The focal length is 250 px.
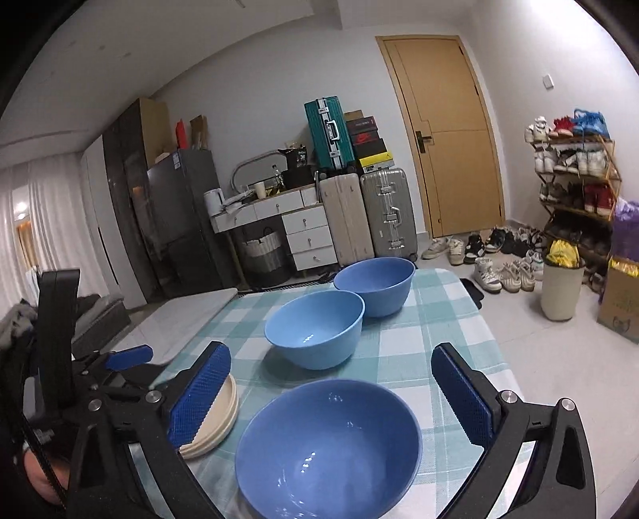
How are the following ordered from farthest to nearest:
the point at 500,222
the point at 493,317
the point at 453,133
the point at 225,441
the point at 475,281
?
1. the point at 500,222
2. the point at 453,133
3. the point at 475,281
4. the point at 493,317
5. the point at 225,441

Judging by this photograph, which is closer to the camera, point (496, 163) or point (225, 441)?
point (225, 441)

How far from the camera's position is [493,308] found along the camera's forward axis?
1.036 meters

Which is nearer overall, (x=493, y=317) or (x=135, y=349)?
(x=135, y=349)

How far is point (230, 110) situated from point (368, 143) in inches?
57.93

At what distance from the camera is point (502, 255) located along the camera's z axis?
149.5cm

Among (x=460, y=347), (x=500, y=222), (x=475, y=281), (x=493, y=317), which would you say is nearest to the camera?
(x=460, y=347)

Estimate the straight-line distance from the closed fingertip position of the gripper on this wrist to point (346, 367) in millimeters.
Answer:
268

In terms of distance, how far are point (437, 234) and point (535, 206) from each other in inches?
40.66

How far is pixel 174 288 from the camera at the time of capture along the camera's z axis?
2228 millimetres

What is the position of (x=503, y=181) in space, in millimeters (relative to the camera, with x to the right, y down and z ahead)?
(1728, -961, 1871)

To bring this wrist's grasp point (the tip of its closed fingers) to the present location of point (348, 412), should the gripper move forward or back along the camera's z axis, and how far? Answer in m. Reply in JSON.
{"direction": "forward", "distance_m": 0.099}

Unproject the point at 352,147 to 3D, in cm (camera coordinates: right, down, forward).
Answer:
(16.3, -98.0, 166.4)

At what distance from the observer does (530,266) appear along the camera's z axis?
103.9 centimetres

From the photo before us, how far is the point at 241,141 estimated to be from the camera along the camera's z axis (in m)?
2.018

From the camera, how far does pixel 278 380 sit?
1.234 feet

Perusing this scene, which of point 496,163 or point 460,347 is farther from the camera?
point 496,163

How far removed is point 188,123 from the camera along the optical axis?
6.408ft

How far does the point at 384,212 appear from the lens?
169.7 centimetres

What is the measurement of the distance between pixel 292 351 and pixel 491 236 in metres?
1.970

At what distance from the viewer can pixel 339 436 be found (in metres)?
0.223

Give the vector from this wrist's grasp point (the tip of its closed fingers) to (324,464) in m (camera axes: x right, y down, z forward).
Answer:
(-0.008, 0.160, 0.073)

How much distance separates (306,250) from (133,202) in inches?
78.61

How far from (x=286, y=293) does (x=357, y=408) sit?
514 mm

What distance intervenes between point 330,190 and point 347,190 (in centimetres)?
12.4

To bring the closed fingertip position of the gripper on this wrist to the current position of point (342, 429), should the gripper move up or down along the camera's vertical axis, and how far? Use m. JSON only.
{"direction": "down", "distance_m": 0.126}

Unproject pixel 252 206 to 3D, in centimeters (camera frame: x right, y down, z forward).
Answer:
(-61.5, -55.2, 180.1)
